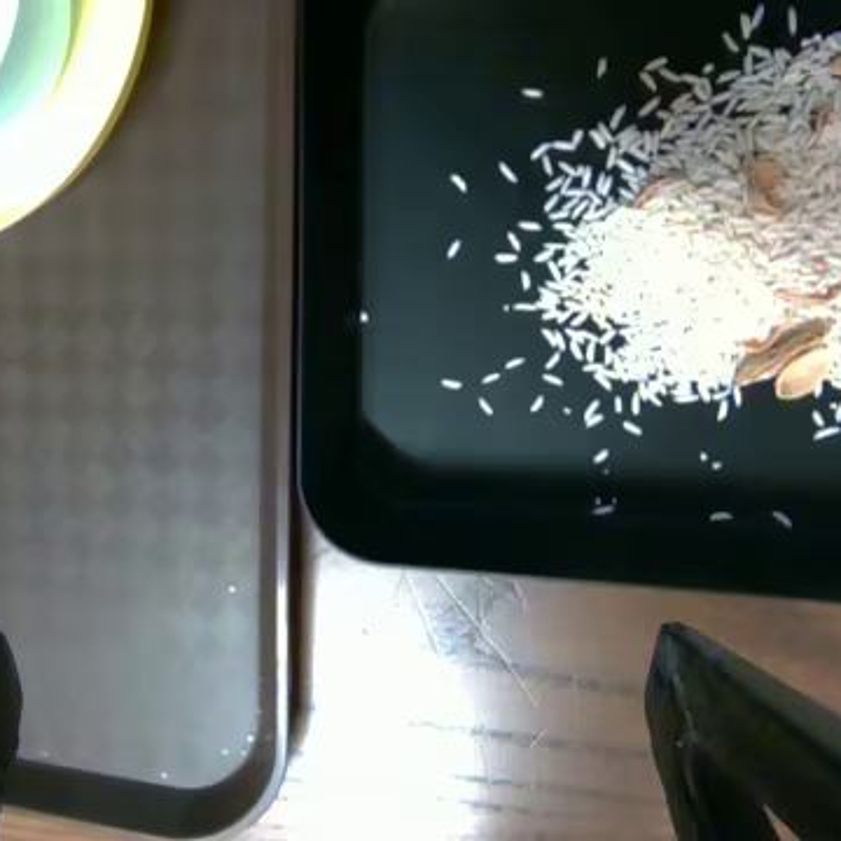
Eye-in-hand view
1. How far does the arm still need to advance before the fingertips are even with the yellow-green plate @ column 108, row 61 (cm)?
about 21.0 cm
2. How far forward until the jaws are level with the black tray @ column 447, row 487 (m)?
about 0.149 m
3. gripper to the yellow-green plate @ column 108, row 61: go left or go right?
left
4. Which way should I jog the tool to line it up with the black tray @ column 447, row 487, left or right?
right
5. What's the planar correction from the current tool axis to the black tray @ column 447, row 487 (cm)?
right by 4.2 cm / down by 5.5 cm
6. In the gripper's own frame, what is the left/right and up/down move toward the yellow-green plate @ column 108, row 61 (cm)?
left by 7.2 cm / up by 7.4 cm
